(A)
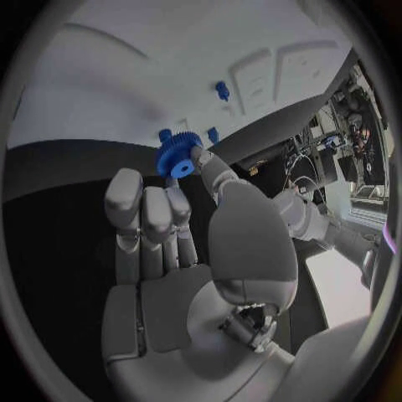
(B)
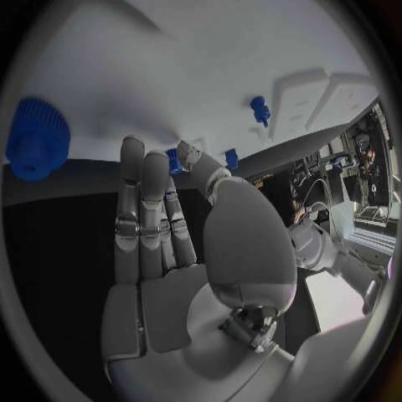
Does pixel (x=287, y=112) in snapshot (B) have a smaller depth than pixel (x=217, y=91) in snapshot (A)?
yes
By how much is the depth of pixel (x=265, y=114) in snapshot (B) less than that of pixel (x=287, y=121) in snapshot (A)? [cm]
17.9 cm
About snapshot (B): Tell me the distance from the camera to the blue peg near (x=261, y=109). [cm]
7.4 cm
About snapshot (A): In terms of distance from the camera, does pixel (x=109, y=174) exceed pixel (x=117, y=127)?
yes
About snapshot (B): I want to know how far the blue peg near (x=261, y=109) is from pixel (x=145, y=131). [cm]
9.9 cm
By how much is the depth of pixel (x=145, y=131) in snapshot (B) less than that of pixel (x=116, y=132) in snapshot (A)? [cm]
3.5 cm
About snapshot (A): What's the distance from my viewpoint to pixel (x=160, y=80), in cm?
8.4 cm
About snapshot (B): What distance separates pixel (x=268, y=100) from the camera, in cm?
7.6 cm
